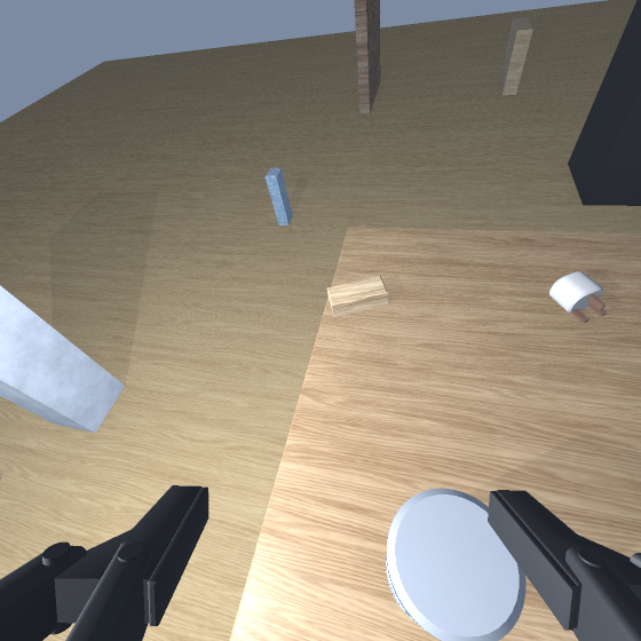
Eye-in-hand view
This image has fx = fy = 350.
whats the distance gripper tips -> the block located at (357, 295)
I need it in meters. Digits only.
0.333
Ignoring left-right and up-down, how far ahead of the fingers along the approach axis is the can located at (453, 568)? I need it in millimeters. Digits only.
62
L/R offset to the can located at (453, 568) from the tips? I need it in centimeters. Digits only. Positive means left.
-5.8
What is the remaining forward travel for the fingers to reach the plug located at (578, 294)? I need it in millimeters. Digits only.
273
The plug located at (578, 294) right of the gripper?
yes
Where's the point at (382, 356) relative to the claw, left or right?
right
